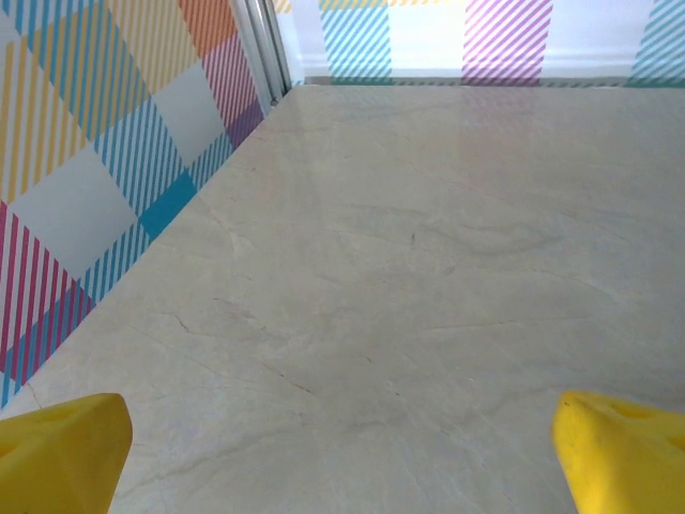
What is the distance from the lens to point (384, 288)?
11.56 inches

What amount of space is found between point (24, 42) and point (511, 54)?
46.1 centimetres

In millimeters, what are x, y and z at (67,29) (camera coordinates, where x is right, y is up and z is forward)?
(-215, 183, 333)

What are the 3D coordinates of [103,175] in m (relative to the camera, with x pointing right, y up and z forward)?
(-0.214, 0.077, 0.383)

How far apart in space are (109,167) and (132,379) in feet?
0.701

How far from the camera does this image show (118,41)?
375 mm

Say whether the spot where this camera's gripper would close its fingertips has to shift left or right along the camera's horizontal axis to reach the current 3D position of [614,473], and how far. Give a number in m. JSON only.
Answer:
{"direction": "right", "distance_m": 0.049}

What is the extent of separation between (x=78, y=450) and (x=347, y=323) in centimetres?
20.8

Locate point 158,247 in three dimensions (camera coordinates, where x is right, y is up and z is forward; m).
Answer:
(-0.155, 0.009, 0.367)

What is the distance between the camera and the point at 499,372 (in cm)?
23.8

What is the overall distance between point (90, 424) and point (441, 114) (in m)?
0.443

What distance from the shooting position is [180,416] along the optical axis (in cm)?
25.0

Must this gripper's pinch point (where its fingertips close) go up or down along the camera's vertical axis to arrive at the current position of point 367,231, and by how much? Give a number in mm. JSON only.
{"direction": "up", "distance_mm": 56}

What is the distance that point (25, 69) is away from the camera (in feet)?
1.010

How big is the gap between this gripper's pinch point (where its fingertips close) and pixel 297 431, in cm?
15.5

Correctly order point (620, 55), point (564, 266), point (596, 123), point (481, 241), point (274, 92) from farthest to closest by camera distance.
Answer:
point (274, 92) → point (620, 55) → point (596, 123) → point (481, 241) → point (564, 266)

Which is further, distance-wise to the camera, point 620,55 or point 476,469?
point 620,55

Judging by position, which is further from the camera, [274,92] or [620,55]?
[274,92]

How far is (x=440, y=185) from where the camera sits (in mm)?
363

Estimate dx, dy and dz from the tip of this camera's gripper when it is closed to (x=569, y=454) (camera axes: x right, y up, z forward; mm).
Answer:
(49, -6, -5)

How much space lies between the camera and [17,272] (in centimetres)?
32.5

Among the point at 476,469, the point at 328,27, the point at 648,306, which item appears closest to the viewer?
the point at 476,469

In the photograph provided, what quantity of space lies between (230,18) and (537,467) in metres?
0.552

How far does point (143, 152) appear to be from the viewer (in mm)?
423

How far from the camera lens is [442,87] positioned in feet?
1.607

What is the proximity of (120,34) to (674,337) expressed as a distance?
1.577ft
